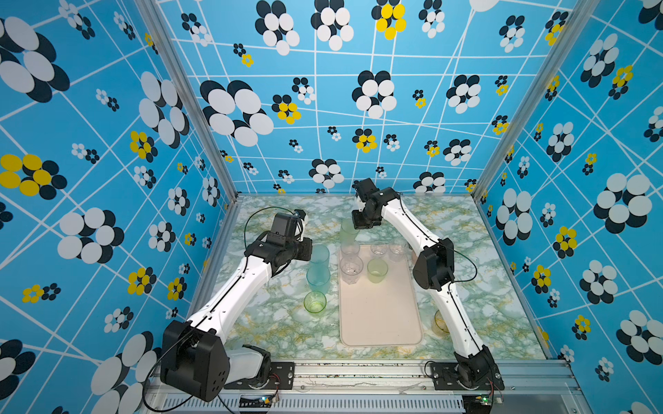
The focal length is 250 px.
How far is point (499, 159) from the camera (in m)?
1.064
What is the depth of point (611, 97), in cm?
64.7
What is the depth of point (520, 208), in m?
0.984
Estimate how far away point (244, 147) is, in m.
1.072
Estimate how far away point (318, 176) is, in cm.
119.5
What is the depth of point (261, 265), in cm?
54.2
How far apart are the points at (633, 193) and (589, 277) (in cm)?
24.7
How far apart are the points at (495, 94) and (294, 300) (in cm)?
102.3
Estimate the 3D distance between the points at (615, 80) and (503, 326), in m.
0.751
